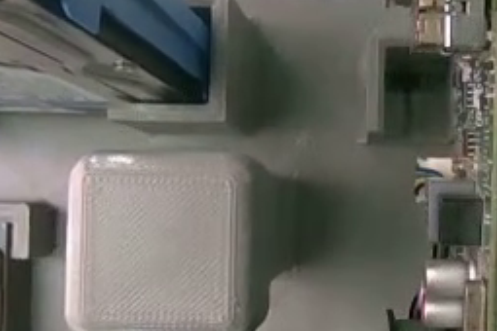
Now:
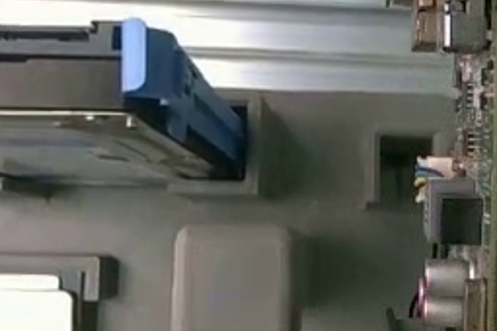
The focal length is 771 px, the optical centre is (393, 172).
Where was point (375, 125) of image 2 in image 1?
[378, 38]
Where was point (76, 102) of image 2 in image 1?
out of view
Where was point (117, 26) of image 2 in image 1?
out of view
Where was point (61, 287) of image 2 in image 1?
out of view
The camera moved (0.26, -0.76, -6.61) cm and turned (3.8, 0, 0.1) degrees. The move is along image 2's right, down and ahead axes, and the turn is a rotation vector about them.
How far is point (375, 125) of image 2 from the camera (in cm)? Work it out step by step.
Match in image 1: (378, 38)
Lens distortion: small
With the camera's turn undone = (378, 38) rotated by (-3.8, 0, -0.1) degrees = (378, 90)
Shift in y = 90 − 125 = -35 px
Pixels from centre = 90 − 172 = -82 px
Depth = (focal length × move down − pixels from centre × move ahead) ÷ shift = (771 × (-0.76) − (-82) × (-6.61)) ÷ (-35) = (-585.96 − 542.02) ÷ (-35) = -1127.98 ÷ (-35) = 32.2 cm
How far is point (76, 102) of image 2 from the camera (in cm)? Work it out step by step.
Match in image 1: out of view, so can't triangulate
Depth by eye ≈ 17.0 cm
